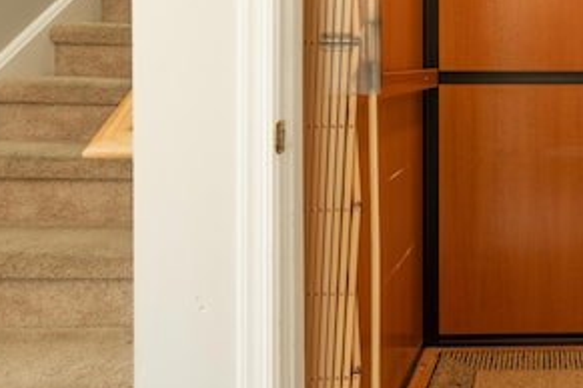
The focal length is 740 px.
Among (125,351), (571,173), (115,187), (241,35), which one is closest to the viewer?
(241,35)

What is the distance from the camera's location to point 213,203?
3.93 feet

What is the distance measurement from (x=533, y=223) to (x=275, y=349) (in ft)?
6.44

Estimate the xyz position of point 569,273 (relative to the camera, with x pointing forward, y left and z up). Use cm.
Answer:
(290, -112, -33)

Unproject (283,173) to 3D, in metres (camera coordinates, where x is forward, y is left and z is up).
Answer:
(1.22, 0.01, 0.04)

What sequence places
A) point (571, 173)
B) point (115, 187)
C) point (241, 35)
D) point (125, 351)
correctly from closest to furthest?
1. point (241, 35)
2. point (125, 351)
3. point (115, 187)
4. point (571, 173)

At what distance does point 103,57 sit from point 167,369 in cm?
192

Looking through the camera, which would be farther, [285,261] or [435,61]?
[435,61]

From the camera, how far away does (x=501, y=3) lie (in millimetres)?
2835

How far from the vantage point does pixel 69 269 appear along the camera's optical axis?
2.00m

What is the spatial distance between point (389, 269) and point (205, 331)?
1159mm

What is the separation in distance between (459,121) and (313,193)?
169cm

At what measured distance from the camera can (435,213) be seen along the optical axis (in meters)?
2.97

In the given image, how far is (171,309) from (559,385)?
71.3 inches

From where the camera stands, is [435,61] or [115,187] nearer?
[115,187]

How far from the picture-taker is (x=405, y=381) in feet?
8.53

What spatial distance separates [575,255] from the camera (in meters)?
2.89

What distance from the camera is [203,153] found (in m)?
1.19

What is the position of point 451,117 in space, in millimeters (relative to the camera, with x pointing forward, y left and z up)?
(2926, -645, 310)

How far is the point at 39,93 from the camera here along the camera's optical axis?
8.64 ft

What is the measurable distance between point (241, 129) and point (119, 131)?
226mm

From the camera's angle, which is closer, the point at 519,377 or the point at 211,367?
the point at 211,367

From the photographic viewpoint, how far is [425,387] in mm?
2657
